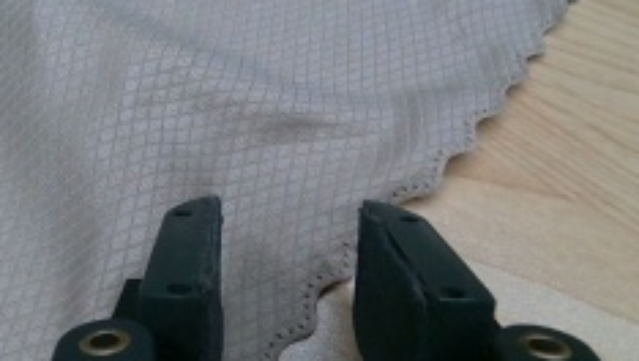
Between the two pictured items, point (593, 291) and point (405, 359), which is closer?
point (405, 359)

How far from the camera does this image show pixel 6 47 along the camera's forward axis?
5.31 inches

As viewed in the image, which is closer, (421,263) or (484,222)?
(421,263)

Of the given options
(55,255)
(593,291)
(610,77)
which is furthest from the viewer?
(610,77)

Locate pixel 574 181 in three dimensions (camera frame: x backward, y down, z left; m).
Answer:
(-0.136, 0.001, -0.054)

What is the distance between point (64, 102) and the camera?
0.127 meters

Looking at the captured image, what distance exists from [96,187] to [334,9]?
86 millimetres

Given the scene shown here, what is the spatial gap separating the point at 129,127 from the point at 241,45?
0.044 metres

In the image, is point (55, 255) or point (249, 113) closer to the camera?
point (55, 255)

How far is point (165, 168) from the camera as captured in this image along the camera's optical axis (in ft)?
0.351

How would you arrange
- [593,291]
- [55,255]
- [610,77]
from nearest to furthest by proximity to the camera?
[55,255] < [593,291] < [610,77]

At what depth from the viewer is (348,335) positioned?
10.8 cm

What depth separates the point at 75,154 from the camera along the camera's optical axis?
4.69 inches

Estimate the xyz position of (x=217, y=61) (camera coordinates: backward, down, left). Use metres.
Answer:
(-0.139, -0.027, 0.024)

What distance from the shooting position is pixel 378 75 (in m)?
0.148

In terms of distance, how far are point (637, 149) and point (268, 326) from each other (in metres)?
0.094

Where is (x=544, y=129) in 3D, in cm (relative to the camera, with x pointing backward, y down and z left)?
(-14.4, -1.1, -5.0)

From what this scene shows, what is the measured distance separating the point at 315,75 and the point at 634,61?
0.080 metres

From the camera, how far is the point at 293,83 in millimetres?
142

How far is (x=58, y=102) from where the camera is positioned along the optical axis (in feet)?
0.416

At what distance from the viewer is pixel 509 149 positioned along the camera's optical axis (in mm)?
139

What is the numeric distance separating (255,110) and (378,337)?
0.065m
